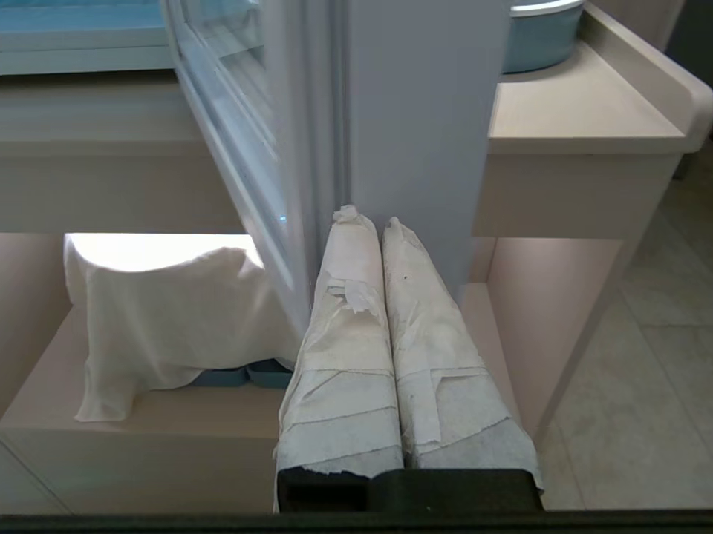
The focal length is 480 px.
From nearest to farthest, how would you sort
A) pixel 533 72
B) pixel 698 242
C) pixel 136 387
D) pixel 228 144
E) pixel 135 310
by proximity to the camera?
1. pixel 228 144
2. pixel 533 72
3. pixel 135 310
4. pixel 136 387
5. pixel 698 242

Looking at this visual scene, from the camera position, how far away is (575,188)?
41.3 cm

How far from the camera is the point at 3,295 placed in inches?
29.01

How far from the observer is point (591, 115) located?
0.403 meters

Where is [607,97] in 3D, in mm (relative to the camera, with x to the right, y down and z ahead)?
(219, -149, 428)

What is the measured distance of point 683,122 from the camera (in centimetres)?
38.0

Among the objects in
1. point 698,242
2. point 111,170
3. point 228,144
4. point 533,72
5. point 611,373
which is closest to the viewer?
point 228,144

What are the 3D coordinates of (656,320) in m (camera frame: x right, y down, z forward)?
(0.859, 0.154, 1.404)

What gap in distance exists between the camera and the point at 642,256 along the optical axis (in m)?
1.570

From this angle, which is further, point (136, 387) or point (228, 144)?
point (136, 387)

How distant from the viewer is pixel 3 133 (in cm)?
39.1

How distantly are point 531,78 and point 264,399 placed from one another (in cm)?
59.0

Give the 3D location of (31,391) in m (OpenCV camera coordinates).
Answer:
(-0.543, 0.208, 0.773)

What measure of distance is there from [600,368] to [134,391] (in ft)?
3.727

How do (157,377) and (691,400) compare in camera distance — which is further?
(691,400)

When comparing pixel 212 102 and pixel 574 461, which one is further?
pixel 574 461

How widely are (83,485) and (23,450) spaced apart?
0.461 feet

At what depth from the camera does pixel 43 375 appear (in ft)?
2.607

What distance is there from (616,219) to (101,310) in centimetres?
65.6

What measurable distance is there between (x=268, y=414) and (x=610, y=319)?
1078 mm

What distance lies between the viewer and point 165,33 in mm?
433

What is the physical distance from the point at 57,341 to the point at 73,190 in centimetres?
55.5

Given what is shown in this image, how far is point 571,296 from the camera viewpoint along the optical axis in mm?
565
